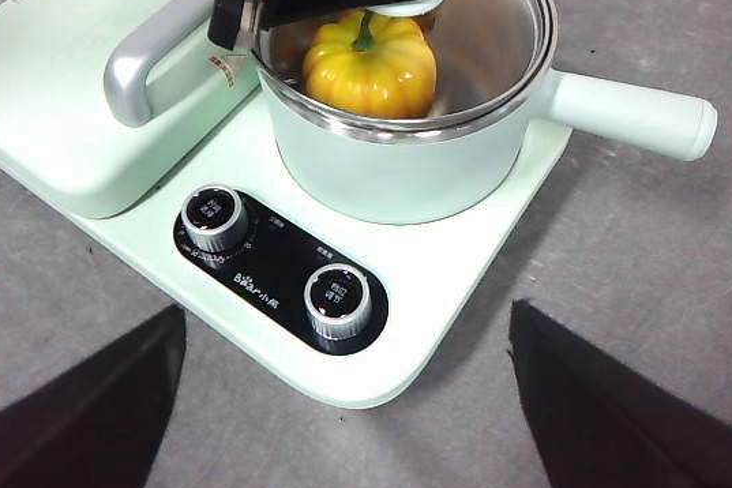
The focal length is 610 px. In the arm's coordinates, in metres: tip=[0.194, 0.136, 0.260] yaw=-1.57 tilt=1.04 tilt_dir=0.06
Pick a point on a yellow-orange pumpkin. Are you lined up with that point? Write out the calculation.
Yellow-orange pumpkin: at (370, 67)
Spot straight below the gripper: below the image
Offset right in the image ≈ 0.001 m
Offset up in the image ≈ 0.211 m
Image right, in the arm's axes = (cos(yaw), sin(yaw)) = (cos(-1.57), sin(-1.57)) = (0.001, -1.000)
Image up, in the arm's axes = (-sin(yaw), cos(yaw)) = (1.000, 0.001)
Move = offset right × image right + offset up × image up = 0.001 × (0.001, -1.000) + 0.211 × (1.000, 0.001) = (0.211, -0.001) m
Goal = tip + move = (0.194, 0.136) + (0.211, -0.001) = (0.405, 0.135) m
Length of the move = √(0.211² + (-0.001)²) = 0.211 m
Lined up (within 0.02 m)? 0.211 ≥ 0.02, so no
